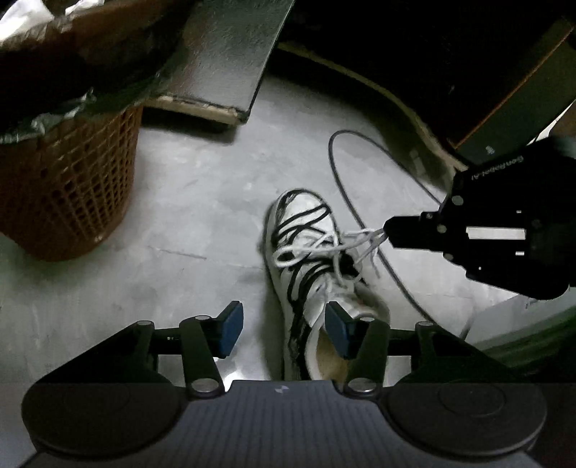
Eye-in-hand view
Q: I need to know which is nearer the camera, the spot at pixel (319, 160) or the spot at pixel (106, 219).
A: The spot at pixel (106, 219) sits closer.
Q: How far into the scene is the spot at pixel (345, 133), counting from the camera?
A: Looks like 55.7 cm.
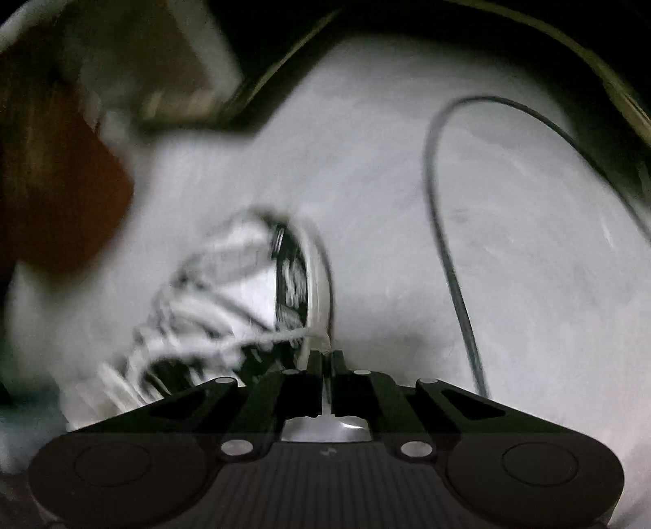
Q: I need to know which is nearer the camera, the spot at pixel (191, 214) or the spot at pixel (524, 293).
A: The spot at pixel (524, 293) sits closer.
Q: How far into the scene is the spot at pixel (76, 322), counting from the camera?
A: Looks like 28.2 cm.
